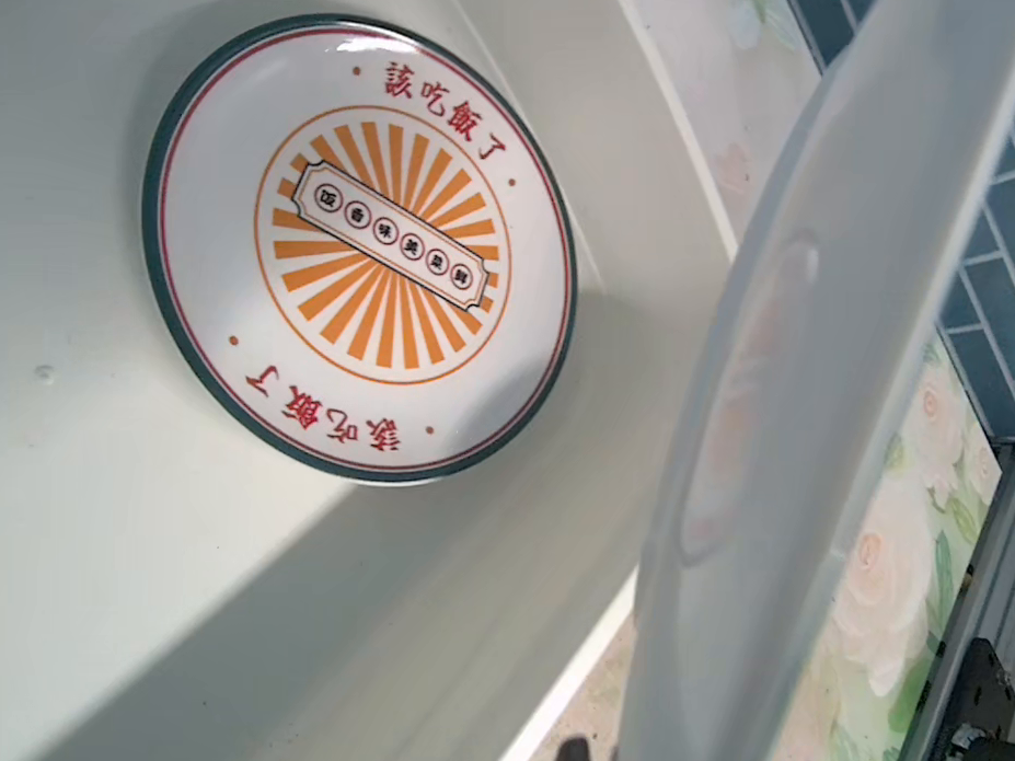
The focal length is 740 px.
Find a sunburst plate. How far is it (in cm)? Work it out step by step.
Position in the image: (373, 252)
Edge pixels: (180, 344), (540, 151)
Size in the image = √((540 − 180)² + (344 − 151)²) = 408 px
True size ≈ 17.4 cm
Depth = focal length × true size ÷ size in the image = 740 × 17.4 ÷ 408 = 31.6 cm
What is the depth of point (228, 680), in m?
0.256
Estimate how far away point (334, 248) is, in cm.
29.9
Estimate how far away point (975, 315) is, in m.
0.688
